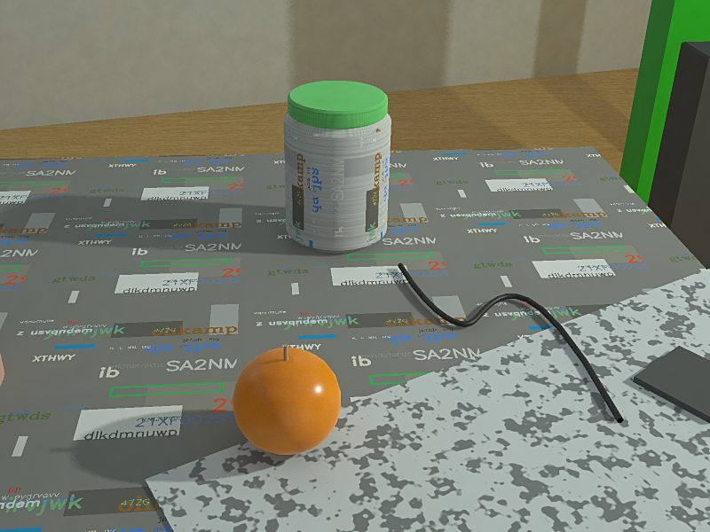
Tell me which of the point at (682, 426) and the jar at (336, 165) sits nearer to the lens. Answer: the point at (682, 426)
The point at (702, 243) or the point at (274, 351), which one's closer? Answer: the point at (274, 351)
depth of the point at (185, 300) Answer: about 0.640m
